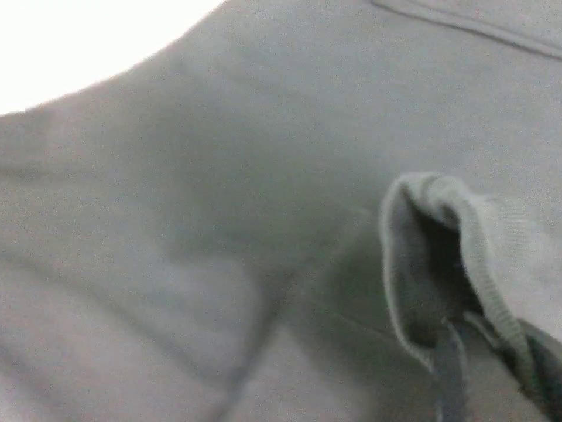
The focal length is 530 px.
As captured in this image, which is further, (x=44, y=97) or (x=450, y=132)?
(x=44, y=97)

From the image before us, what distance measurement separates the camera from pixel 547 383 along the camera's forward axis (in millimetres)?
83

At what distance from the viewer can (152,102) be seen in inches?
13.13

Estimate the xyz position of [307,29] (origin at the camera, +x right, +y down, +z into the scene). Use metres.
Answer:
(0.015, -0.104, 0.307)

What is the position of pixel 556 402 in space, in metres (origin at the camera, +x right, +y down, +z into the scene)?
(0.041, 0.029, 0.079)

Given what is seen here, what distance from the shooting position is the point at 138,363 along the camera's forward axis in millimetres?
312

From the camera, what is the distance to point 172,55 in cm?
33.4

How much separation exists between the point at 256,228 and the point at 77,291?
0.400ft

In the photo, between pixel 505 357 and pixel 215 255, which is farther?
pixel 215 255

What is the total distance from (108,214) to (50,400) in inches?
4.56

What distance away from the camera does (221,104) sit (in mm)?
318

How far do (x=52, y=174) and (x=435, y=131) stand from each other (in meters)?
0.24

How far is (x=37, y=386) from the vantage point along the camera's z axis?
320 millimetres

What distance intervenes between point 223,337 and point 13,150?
19.5 centimetres

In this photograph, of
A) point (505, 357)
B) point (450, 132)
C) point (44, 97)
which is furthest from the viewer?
point (44, 97)

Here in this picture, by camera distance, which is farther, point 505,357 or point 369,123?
point 369,123

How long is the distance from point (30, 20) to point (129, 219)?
16.5cm

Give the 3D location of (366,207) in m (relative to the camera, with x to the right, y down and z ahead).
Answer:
(0.045, -0.002, 0.282)

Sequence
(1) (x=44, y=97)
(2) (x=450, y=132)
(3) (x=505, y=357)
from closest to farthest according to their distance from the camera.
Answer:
1. (3) (x=505, y=357)
2. (2) (x=450, y=132)
3. (1) (x=44, y=97)

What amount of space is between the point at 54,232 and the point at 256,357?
156 millimetres

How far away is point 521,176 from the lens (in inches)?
10.30

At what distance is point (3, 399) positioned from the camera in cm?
31.4

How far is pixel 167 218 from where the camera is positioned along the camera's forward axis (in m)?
0.32
